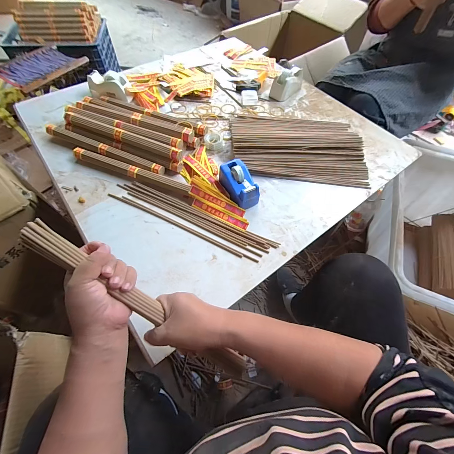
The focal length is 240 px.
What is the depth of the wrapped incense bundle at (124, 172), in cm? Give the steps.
Endpoints: (73, 153), (189, 192)
Physical span: about 27.5 cm
Span in pixels = sqrt((189 - 73)^2 + (192 - 153)^2) = 122 px
Depth = focal length * physical span / span in pixels = 240 * 27.5 / 122 = 54.1 cm
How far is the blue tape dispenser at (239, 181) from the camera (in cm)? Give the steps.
Endpoints: (224, 163), (252, 207)
Physical span: about 11.1 cm
Span in pixels = sqrt((252 - 224)^2 + (207 - 163)^2) = 52 px
Depth = focal length * physical span / span in pixels = 240 * 11.1 / 52 = 51.2 cm
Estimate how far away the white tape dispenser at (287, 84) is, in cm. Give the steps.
Endpoints: (271, 99), (302, 70)
Physical span: about 12.8 cm
Span in pixels = sqrt((302 - 271)^2 + (99 - 70)^2) = 42 px
Depth = focal length * physical span / span in pixels = 240 * 12.8 / 42 = 73.1 cm
